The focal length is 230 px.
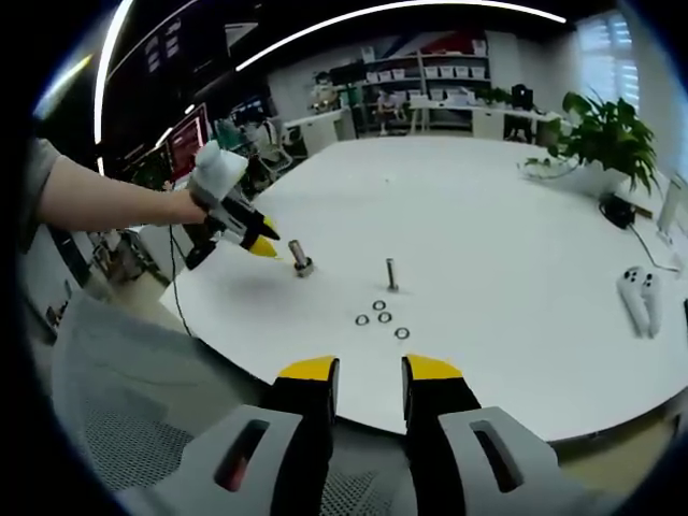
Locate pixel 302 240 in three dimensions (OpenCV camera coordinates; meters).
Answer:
(-0.131, -0.038, 0.489)

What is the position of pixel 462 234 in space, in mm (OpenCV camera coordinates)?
(191, -43, 403)

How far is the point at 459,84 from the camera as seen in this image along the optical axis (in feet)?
11.421

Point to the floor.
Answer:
(140, 292)

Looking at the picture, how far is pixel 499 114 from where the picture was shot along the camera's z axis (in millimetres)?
1969

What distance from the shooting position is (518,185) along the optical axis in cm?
51.7

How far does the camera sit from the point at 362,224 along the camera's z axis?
489 mm

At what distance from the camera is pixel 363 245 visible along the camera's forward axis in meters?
0.434

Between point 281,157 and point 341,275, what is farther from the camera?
point 281,157

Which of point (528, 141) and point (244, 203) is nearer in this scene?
point (244, 203)

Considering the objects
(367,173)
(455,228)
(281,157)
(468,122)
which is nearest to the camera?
(455,228)

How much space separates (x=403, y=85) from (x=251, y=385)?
5.654m

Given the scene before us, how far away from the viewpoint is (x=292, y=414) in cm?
6.1

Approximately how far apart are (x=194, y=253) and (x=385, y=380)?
0.600 m

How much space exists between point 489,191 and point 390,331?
1.486 feet

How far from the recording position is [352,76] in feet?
9.729

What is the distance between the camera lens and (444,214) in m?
0.464

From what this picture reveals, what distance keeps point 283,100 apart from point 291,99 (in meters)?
0.274
